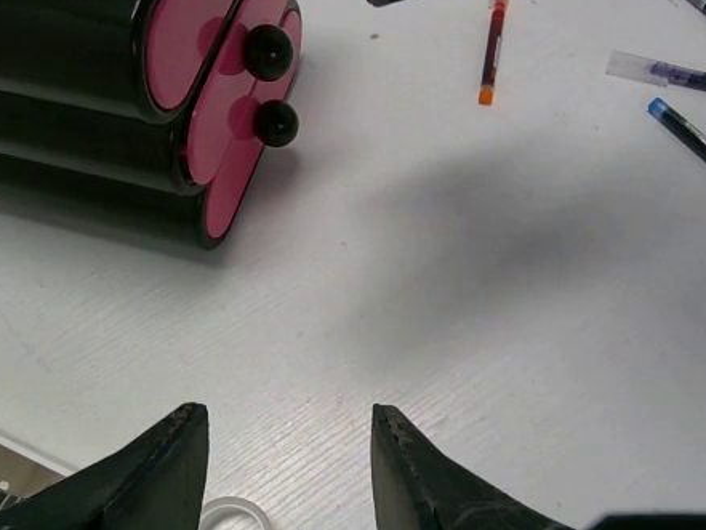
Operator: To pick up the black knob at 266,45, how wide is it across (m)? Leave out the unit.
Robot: 0.028
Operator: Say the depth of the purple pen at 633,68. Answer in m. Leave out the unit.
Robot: 0.457
